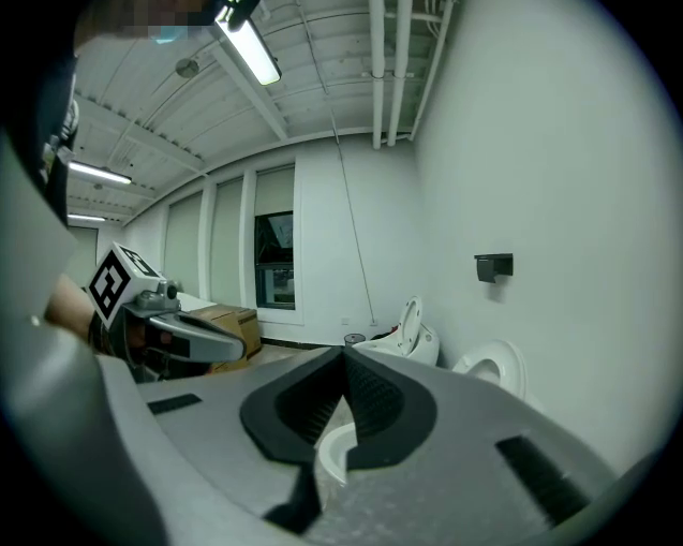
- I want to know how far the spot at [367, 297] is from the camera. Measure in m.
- Around 1.832 metres.
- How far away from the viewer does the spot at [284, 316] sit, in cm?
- Around 202.5 centimetres.
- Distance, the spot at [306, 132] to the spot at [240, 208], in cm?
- Around 139.4 centimetres.
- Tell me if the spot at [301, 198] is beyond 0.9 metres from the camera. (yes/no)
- Yes.
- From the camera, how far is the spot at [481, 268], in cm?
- Around 65.7 centimetres.
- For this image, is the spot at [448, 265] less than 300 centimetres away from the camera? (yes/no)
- Yes.
